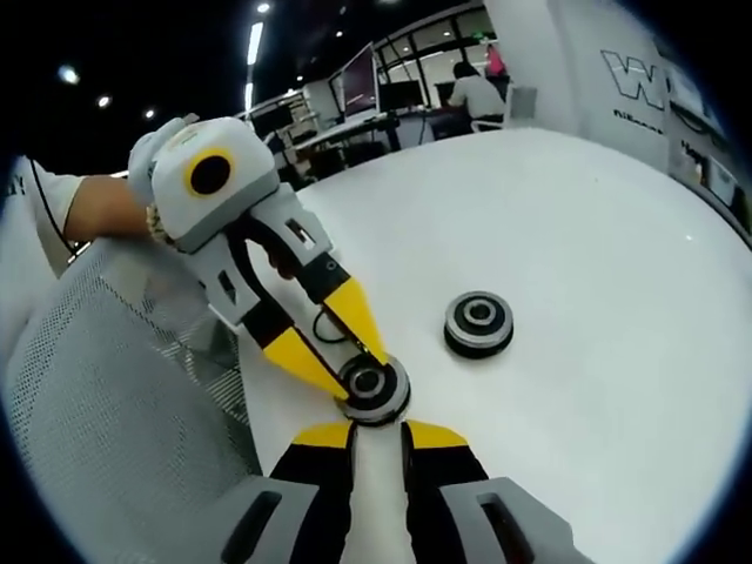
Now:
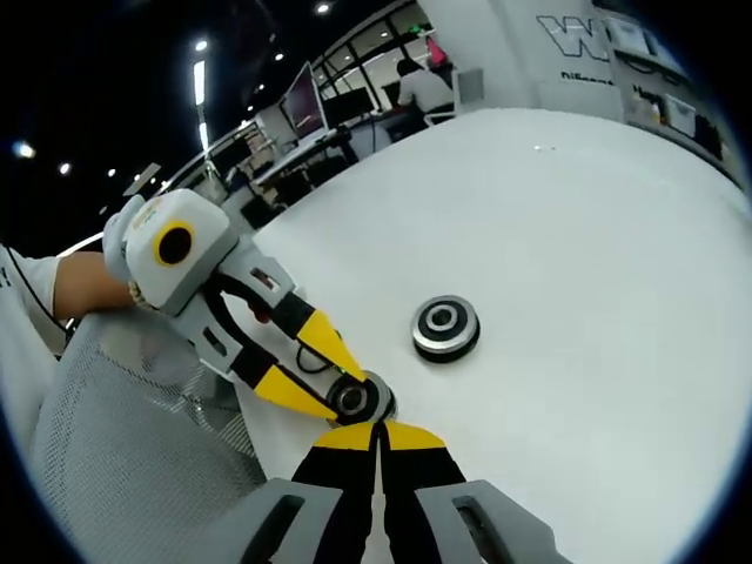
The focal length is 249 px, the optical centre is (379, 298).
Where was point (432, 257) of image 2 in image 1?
[472, 254]
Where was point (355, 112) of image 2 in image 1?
[404, 102]
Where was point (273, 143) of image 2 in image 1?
[315, 117]
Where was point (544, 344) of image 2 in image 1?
[570, 361]
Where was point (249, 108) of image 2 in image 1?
[299, 78]
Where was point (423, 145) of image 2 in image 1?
[473, 146]
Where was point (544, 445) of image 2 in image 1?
[556, 460]
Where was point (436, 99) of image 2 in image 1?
[487, 107]
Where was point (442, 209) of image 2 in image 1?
[485, 211]
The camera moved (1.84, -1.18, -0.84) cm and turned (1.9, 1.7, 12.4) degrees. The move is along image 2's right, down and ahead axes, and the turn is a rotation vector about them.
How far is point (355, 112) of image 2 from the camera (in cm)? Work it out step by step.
Same point in image 1: (404, 102)
Lens distortion: too large to triangulate
Estimated depth ≈ 215.0 cm
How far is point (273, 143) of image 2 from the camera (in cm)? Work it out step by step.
Same point in image 1: (315, 117)
Lens distortion: too large to triangulate
Estimated depth ≈ 348.1 cm
